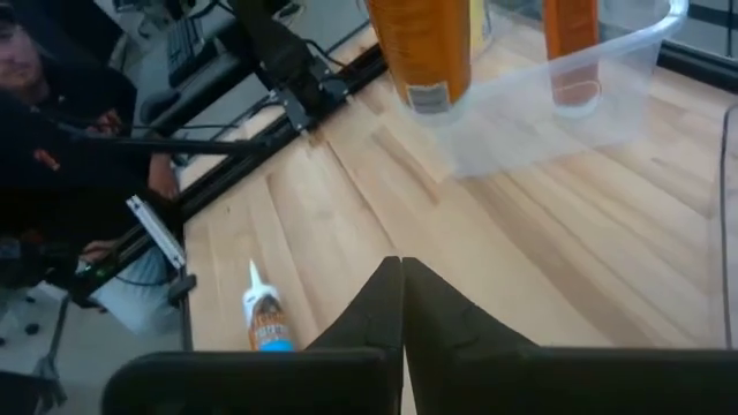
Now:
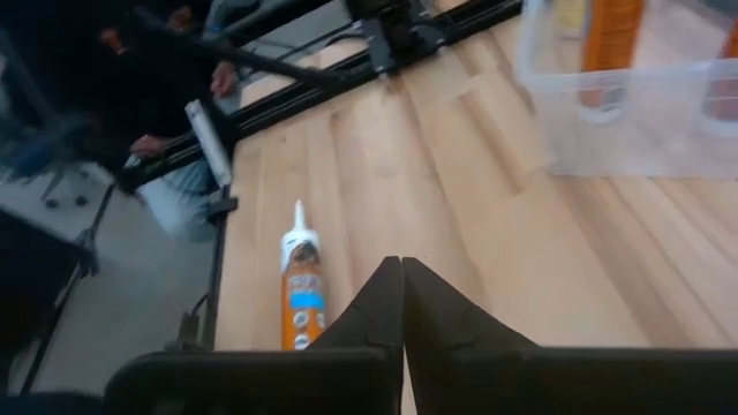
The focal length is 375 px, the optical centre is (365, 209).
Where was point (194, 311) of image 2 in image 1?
hidden
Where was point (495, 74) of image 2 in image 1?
[396, 108]
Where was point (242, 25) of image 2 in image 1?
[168, 116]
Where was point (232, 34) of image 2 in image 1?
[158, 126]
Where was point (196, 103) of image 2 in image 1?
[136, 197]
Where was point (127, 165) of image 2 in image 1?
[78, 271]
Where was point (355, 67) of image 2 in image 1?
[278, 130]
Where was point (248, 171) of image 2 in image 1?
[200, 247]
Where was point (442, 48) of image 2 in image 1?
[348, 97]
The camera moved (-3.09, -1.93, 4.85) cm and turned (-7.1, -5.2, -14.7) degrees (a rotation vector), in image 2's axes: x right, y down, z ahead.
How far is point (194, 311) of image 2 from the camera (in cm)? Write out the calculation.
In image 1: hidden, so can't triangulate
Estimated depth ~ 48.8 cm
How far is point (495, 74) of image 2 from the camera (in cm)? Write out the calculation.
In image 1: (396, 108)
Lens distortion: small
Corrected for the turn = (396, 108) rotated by (7.1, 5.2, 14.7) degrees = (465, 71)
Disparity in x = 465 - 495 = -30 px
Pixels from centre = 465 - 365 = 100 px
Depth = (focal length * move right - pixels from centre * move ahead) / disparity = (375 * (-3.09) - 100 * 4.85) / (-30) = (-1158.75 - 485) / (-30) = -1643.75 / (-30) = 54.8 cm
